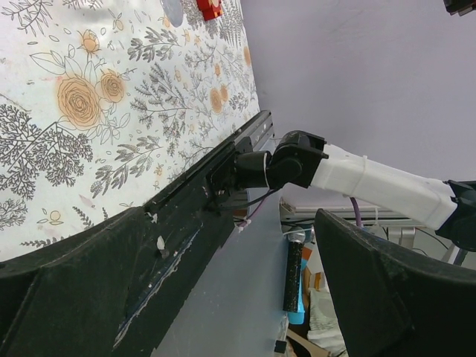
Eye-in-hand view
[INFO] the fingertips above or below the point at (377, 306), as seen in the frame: above
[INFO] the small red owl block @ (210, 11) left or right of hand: left
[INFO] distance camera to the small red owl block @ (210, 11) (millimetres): 432
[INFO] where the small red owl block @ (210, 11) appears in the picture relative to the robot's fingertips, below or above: above
